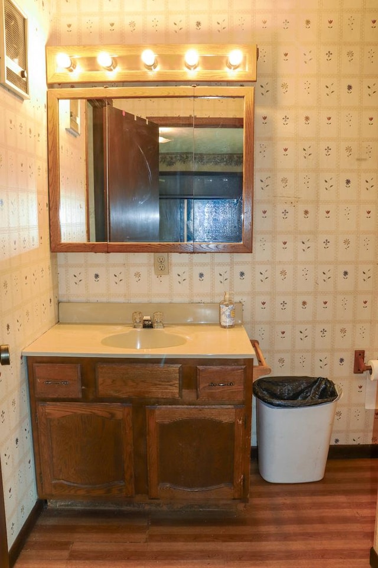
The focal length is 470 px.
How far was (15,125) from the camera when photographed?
1813 mm

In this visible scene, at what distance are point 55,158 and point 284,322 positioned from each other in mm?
1398

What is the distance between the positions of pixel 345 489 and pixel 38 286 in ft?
5.72

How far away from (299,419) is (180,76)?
1.70 m

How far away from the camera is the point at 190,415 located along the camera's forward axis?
1962 millimetres

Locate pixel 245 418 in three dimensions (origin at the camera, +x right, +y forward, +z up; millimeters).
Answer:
(238, 1963, -560)

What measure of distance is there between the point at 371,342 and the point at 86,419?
1496 millimetres

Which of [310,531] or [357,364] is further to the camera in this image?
[357,364]

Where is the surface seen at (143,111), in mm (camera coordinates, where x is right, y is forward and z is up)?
(-214, 2227, 814)

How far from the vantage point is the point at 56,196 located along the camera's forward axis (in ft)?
7.36

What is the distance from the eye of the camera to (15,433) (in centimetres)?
183

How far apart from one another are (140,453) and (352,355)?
1220 millimetres

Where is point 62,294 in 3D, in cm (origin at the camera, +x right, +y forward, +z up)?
(-65, 243, -5)

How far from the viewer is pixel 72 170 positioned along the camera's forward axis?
226 centimetres

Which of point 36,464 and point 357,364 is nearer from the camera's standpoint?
point 36,464

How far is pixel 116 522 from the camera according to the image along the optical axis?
2.05 metres

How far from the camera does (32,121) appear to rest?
2.01 metres

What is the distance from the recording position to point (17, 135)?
72.2 inches

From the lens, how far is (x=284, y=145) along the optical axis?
233 cm

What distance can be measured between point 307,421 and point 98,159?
1594 mm
